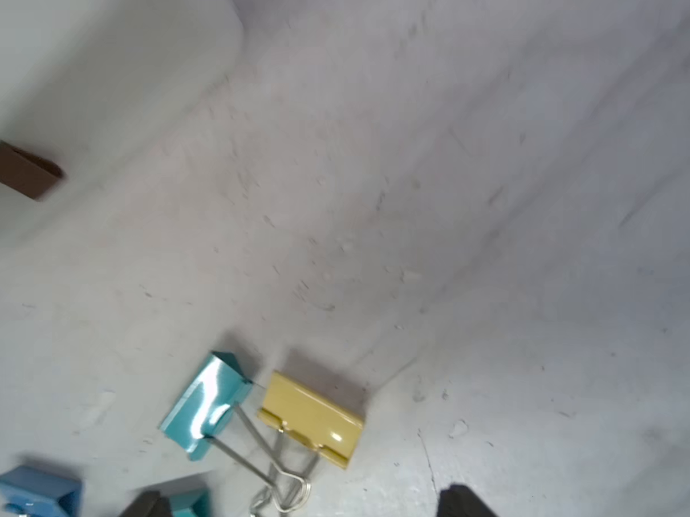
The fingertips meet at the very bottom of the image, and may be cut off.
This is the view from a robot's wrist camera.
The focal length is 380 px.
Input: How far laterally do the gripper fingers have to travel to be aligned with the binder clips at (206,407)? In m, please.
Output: Left: 0.052 metres
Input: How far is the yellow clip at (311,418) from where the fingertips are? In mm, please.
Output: 99 millimetres
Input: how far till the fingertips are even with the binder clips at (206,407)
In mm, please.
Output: 96 millimetres
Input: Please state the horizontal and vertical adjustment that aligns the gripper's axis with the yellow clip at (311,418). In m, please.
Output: Right: 0.004 metres and down: 0.052 metres
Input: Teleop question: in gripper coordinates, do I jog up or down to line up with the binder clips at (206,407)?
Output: Down
